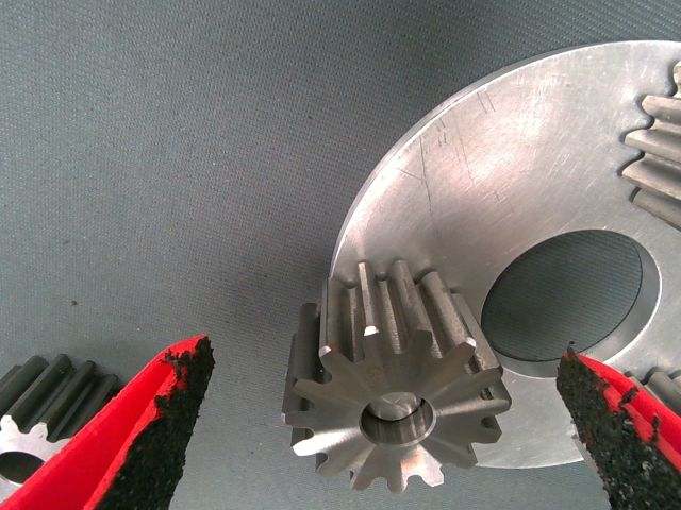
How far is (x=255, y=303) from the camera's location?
12.1 centimetres

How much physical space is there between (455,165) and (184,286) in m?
0.080

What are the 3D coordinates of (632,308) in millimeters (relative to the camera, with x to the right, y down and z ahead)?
(88, 15, 127)

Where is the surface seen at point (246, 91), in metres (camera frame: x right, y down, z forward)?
(-0.023, -0.039, 0.095)

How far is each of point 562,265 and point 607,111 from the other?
44 millimetres

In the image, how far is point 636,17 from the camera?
0.092m

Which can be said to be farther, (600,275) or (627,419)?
(600,275)

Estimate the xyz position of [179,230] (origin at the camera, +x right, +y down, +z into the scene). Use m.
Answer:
(-0.044, -0.008, 0.109)

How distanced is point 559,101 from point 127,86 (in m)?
0.097

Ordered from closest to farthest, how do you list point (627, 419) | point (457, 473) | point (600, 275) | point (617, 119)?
point (627, 419)
point (617, 119)
point (600, 275)
point (457, 473)

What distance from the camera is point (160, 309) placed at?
12.0cm

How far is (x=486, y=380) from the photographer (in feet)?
0.281

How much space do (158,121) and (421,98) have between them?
6.2 centimetres

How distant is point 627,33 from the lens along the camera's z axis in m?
0.094

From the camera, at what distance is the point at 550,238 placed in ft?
0.376

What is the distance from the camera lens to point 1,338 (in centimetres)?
12.2

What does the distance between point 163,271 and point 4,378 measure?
60mm

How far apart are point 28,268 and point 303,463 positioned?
0.112 m

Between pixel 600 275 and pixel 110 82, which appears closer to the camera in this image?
pixel 110 82

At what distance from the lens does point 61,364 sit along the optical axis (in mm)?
124

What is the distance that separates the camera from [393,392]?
8.5cm

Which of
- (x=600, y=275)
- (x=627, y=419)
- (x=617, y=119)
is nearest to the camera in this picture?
(x=627, y=419)
